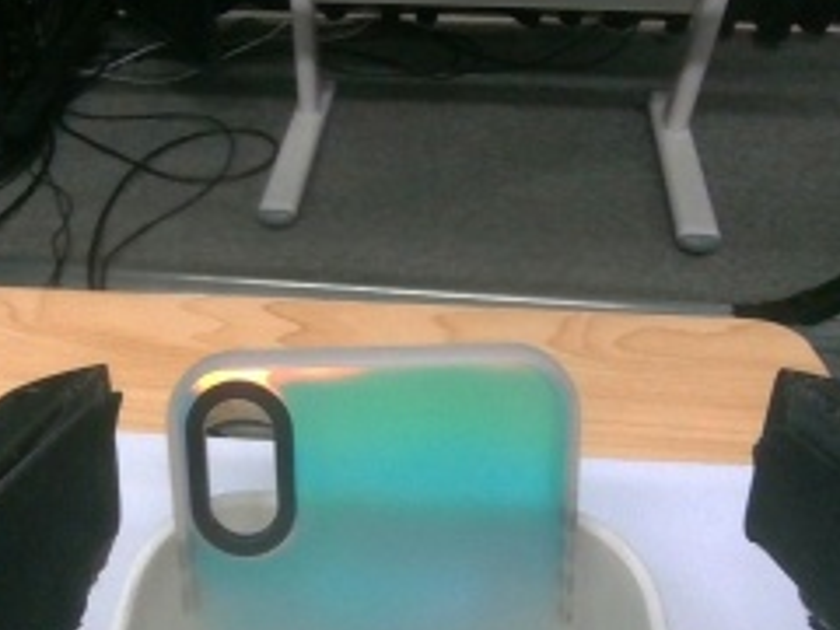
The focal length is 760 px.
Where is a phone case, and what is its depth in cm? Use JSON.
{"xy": [379, 603], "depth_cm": 14.7}
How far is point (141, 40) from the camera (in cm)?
191.4
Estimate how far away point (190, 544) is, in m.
0.141
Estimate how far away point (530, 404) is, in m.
0.136
